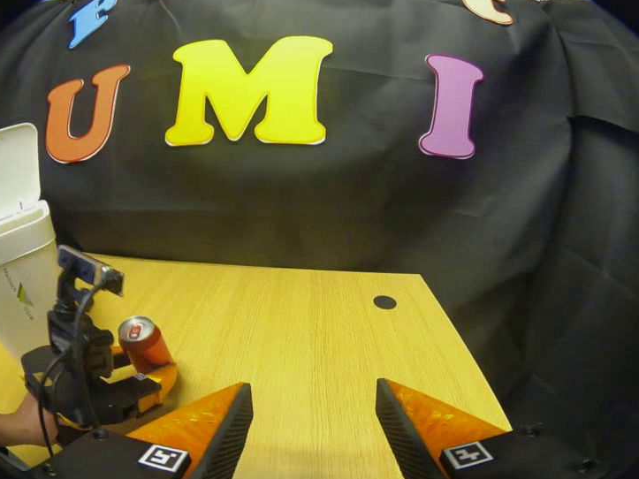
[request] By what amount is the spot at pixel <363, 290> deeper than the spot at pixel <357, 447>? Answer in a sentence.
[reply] Along the optical axis, the spot at pixel <363, 290> is offset behind the spot at pixel <357, 447> by 0.404 metres.
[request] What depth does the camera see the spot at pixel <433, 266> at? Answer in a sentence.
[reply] The image puts the spot at pixel <433, 266> at a depth of 0.737 metres.
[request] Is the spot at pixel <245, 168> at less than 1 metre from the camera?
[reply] Yes
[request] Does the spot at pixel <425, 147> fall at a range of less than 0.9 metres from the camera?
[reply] Yes
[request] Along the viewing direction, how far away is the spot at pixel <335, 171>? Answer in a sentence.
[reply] In this image, the depth of the spot at pixel <335, 171> is roughly 0.611 metres.
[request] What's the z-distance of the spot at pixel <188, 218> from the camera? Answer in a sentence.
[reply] The distance between the camera and the spot at pixel <188, 218> comes out to 0.649 metres.
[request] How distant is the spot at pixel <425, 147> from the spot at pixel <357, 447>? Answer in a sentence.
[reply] The spot at pixel <357, 447> and the spot at pixel <425, 147> are 0.661 metres apart.
